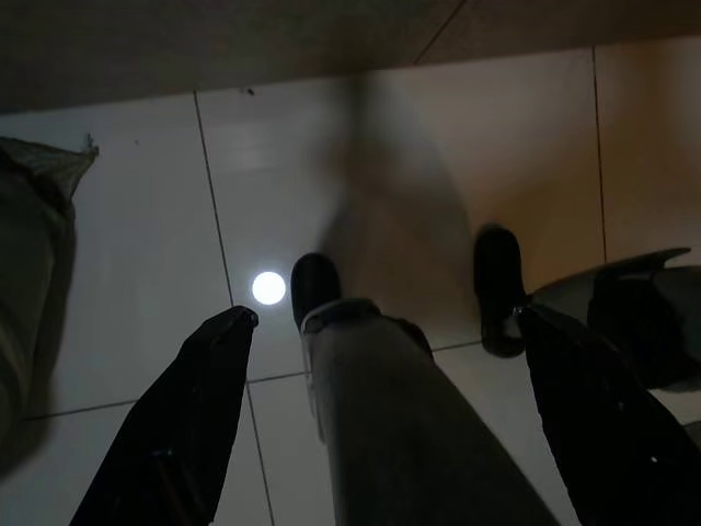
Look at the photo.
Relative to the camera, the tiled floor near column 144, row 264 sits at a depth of 63.7 centimetres.
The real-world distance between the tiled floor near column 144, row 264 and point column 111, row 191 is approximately 11.2 centimetres.
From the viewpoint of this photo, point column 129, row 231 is 63.1 centimetres away.
